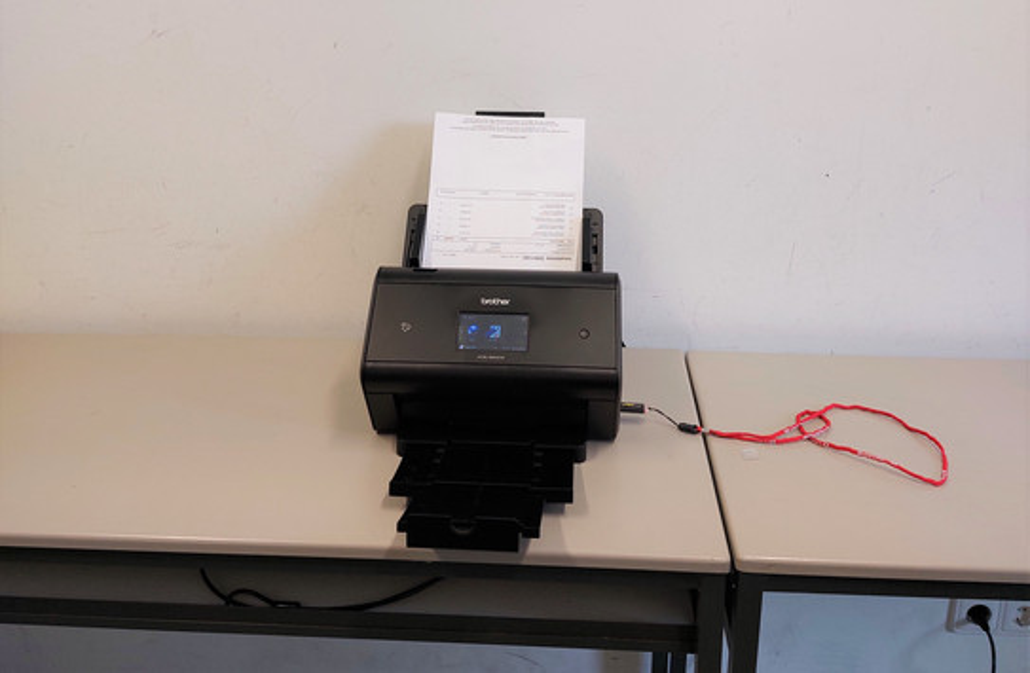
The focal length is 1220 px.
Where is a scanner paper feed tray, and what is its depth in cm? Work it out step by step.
Location: (478, 493)
Opposite edges: (391, 493), (571, 482)
Apparent size = √((571 − 391)² + (493 − 482)²) = 180 px
Actual size ≈ 20.0 cm
Distance from the camera = focal length × actual size ÷ apparent size = 1220 × 20.0 ÷ 180 = 135.6 cm
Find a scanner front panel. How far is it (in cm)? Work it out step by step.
Location: (494, 325)
Opposite edges: (370, 323), (617, 327)
Apparent size = √((617 − 370)² + (327 − 323)²) = 247 px
Actual size ≈ 29.7 cm
Distance from the camera = focal length × actual size ÷ apparent size = 1220 × 29.7 ÷ 247 = 146.7 cm
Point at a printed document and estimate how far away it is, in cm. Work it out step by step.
Location: (505, 194)
Opposite edges: (423, 241), (583, 148)
Apparent size = √((583 − 423)² + (241 − 148)²) = 185 px
Actual size ≈ 24.3 cm
Distance from the camera = focal length × actual size ÷ apparent size = 1220 × 24.3 ÷ 185 = 160.2 cm
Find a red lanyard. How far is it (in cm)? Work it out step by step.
Location: (824, 429)
Opposite edges: (685, 423), (947, 454)
Apparent size = √((947 − 685)² + (454 − 423)²) = 264 px
Actual size ≈ 33.5 cm
Distance from the camera = focal length × actual size ÷ apparent size = 1220 × 33.5 ÷ 264 = 154.8 cm
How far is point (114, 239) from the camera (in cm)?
184.3
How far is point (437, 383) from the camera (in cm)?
145.5
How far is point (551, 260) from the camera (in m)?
1.590
